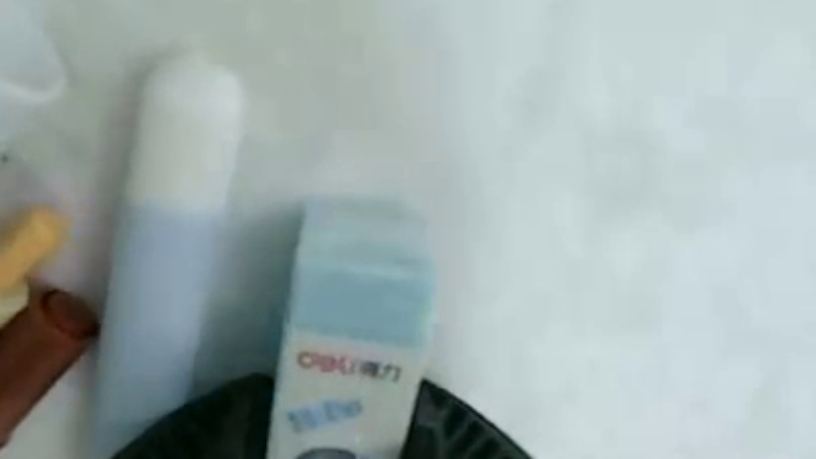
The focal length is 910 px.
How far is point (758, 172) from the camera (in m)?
0.113
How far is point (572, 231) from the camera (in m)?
0.117
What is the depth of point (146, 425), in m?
0.128
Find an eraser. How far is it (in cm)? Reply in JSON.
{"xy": [344, 322], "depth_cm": 10.8}
